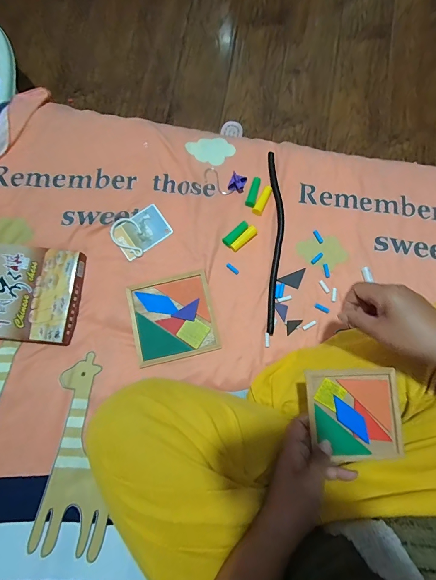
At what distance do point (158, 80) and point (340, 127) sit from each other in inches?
28.30

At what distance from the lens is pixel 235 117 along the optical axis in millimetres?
1161

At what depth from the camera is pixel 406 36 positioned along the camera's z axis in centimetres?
123.4

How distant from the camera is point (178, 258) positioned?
577 millimetres

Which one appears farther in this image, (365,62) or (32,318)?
(365,62)

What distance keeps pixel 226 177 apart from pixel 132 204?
19.1 cm

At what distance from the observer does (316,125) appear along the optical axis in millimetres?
1142

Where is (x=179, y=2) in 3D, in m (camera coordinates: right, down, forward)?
(-0.160, -1.188, 1.257)

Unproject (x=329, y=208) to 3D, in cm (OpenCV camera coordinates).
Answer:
(21.6, -15.9, 59.1)

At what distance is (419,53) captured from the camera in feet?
3.933

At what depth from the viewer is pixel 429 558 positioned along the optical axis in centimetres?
30.8

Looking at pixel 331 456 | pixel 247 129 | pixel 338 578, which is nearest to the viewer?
pixel 338 578

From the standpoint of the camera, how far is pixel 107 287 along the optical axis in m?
0.556

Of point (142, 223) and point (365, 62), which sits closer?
point (142, 223)

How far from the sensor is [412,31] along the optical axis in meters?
1.233

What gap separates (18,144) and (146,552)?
702 millimetres

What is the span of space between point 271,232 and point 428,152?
95.5 cm

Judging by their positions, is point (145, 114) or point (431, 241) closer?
point (431, 241)

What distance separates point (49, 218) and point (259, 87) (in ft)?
3.341

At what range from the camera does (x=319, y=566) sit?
1.026 ft

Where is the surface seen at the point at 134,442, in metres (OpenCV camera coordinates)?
(-0.087, 0.158, 0.316)

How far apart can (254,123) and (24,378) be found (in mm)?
1066

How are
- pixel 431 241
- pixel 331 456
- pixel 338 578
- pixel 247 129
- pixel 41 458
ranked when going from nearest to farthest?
pixel 338 578 < pixel 331 456 < pixel 41 458 < pixel 431 241 < pixel 247 129
